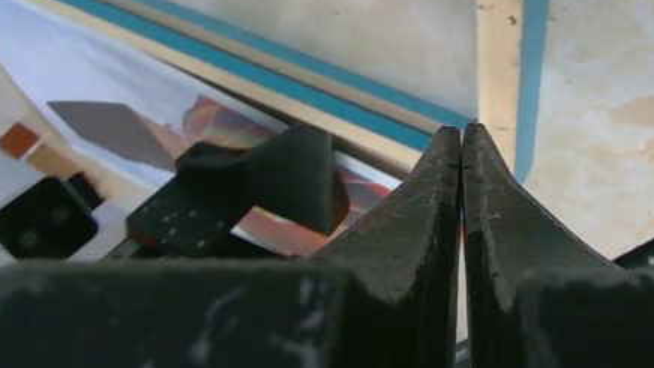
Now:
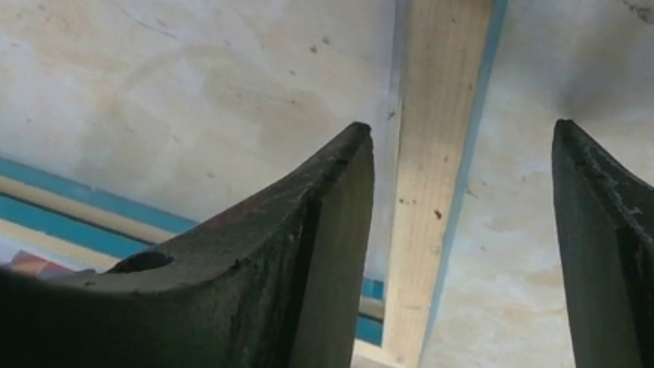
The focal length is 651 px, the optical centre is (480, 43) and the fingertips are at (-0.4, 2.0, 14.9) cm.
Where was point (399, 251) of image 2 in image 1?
[483, 64]
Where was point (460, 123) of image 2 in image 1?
out of view
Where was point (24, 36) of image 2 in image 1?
out of view
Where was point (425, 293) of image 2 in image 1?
[510, 110]
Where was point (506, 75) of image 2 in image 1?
out of view
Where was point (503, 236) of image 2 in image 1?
[585, 67]
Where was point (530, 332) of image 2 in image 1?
[618, 176]
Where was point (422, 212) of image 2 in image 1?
[498, 18]
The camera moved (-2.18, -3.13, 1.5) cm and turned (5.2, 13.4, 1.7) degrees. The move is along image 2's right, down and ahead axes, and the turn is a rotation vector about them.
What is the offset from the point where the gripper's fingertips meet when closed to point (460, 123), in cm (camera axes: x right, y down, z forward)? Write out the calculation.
Match in image 1: out of view, so can't triangulate
Depth ≈ 15.0 cm
Right of the camera = (x - centre x) * depth / focal length = (460 - 480) * 15.0 / 651 = -0.5 cm
Down from the camera = (y - centre y) * depth / focal length = (123 - 43) * 15.0 / 651 = 1.8 cm
From the fingertips = (right, down, depth) - fingertips = (-0.5, 1.8, 15.0) - (-0.4, 2.0, 14.9) = (-0.1, -0.2, 0.1) cm
Between the fingers? yes
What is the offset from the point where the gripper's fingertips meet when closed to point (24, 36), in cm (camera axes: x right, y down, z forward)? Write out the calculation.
Match in image 1: out of view, so can't triangulate
Depth ≈ 18.9 cm
Right of the camera ≈ -13.4 cm
Down from the camera ≈ -0.2 cm
From the fingertips = (right, down, depth) - fingertips = (-13.4, -0.2, 18.9) - (-0.4, 2.0, 14.9) = (-13.0, -2.2, 4.0) cm
Between the fingers? no
